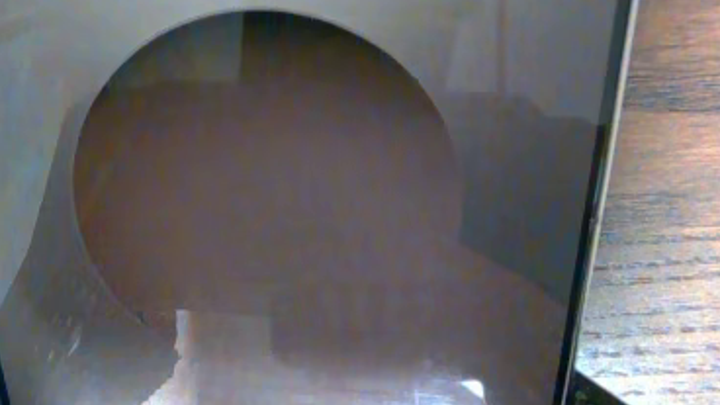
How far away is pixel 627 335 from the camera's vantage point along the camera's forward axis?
9.7cm

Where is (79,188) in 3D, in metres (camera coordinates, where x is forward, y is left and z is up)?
(0.073, 0.034, 0.002)

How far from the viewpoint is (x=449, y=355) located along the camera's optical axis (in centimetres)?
8.5

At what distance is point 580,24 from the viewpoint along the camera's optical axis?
2.69 inches

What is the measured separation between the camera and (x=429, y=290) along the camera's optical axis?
0.265 feet

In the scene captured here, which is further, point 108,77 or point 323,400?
point 323,400

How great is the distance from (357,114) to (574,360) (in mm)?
52

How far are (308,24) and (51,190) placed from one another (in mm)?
36

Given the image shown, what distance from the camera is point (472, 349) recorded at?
85mm

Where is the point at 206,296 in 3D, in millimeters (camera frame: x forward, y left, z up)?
(81, 20, -12)

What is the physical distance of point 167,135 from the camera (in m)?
0.072

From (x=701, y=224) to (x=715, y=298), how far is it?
0.012 m

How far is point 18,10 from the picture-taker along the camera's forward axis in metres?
0.063

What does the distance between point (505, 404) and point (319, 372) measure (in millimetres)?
25

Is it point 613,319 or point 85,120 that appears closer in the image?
point 85,120

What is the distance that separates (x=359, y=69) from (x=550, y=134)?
2.3 cm

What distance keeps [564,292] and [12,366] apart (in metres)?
0.073

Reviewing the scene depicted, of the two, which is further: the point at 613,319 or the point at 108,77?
the point at 613,319

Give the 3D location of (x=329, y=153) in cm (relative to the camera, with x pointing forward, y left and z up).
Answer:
(7.4, 0.4, 0.6)

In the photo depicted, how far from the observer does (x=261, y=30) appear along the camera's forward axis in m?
0.066

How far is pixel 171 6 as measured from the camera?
2.52 inches
